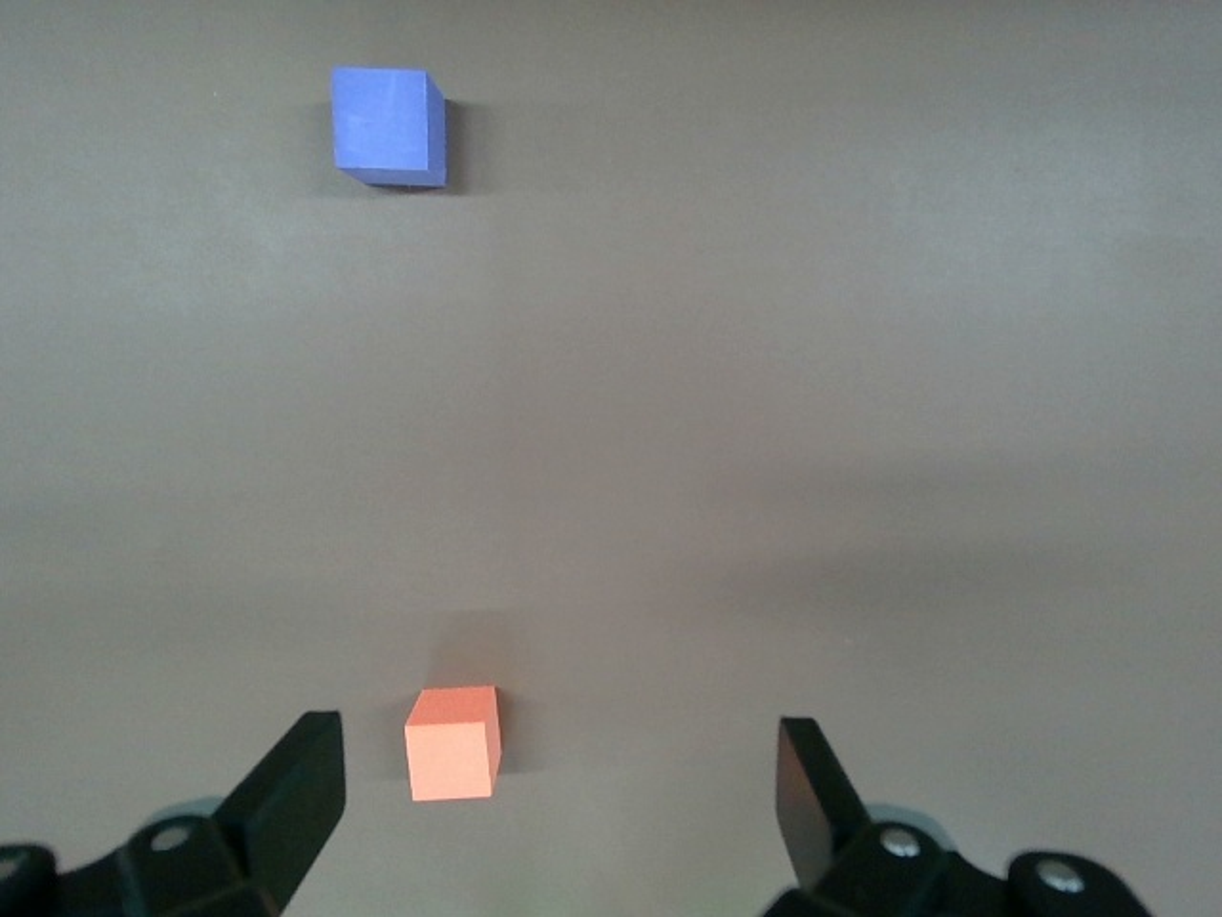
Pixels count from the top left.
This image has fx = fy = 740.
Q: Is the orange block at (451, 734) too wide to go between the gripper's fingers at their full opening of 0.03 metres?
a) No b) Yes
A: b
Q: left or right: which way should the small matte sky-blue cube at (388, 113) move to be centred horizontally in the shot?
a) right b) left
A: a
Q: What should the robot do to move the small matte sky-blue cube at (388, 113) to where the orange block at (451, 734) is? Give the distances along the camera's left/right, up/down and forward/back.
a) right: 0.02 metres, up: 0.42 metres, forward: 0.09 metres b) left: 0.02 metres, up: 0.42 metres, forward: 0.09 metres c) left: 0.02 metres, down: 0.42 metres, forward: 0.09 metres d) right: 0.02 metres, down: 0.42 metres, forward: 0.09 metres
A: d
